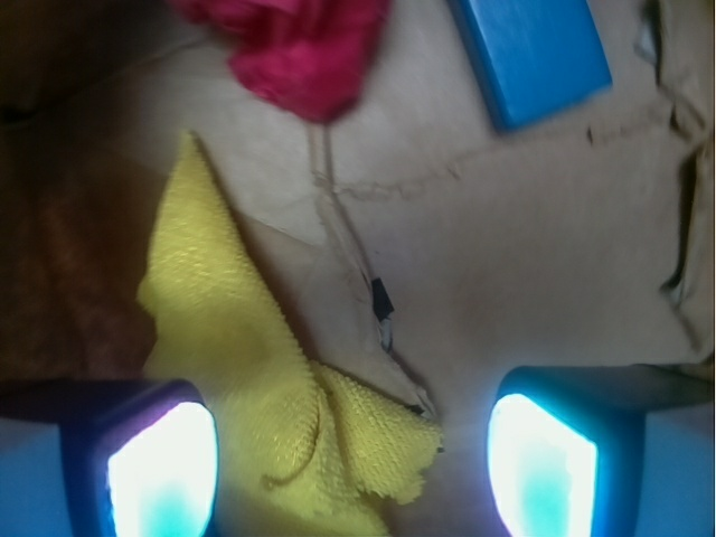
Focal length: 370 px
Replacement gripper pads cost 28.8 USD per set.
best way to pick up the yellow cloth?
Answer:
Pinch a raised fold of the cloth and lift slowly so it doesn't slip out.
Guess how far the yellow cloth at (241, 369) is from the lens.
Answer:
107 millimeters
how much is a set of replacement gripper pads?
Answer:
A set costs 28.8 USD.
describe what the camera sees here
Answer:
A yellow cloth, a crumpled red item and a blue block lie on worn, torn brown cardboard, with two glowing gripper fingers at the bottom edges.
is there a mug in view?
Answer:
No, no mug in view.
